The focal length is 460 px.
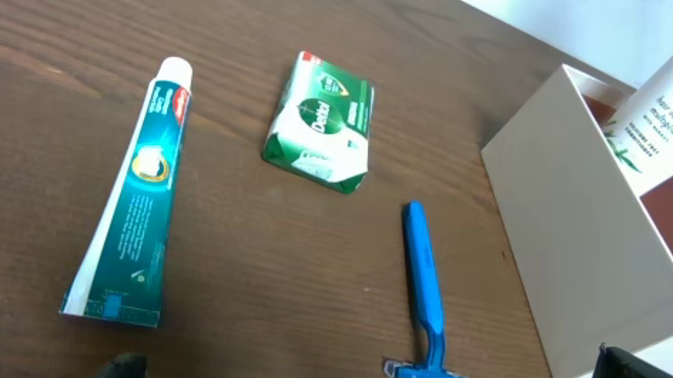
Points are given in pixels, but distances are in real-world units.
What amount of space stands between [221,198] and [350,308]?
8.6 centimetres

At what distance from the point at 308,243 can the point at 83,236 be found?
0.338 feet

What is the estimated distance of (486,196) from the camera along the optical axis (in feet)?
1.119

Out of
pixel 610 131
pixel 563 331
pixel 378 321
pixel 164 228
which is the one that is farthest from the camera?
pixel 610 131

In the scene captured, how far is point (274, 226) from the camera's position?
243 millimetres

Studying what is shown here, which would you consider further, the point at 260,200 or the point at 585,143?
the point at 585,143

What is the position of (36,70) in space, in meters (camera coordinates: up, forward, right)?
(0.059, 0.242, -0.150)

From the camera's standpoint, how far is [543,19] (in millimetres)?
597

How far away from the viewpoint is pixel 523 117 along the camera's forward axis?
0.333 meters

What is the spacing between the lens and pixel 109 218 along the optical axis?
0.632 ft

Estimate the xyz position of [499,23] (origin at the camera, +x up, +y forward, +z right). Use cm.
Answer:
(21.0, 58.6, 20.8)

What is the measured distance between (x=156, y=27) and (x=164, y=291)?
0.183 metres

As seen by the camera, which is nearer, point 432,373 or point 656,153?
point 432,373

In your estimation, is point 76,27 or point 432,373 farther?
point 76,27

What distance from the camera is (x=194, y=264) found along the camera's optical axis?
0.211m

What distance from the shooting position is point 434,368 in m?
0.213

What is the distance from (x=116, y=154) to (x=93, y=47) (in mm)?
78

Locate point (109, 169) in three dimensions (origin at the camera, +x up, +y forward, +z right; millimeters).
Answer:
(9, 224, -107)

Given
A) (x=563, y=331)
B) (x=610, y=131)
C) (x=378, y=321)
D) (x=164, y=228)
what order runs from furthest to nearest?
(x=610, y=131) > (x=563, y=331) > (x=378, y=321) > (x=164, y=228)

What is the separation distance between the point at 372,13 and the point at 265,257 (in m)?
0.304

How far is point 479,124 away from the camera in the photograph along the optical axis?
0.403 meters

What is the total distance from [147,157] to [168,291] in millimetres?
62

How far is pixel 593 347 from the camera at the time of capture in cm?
23.4
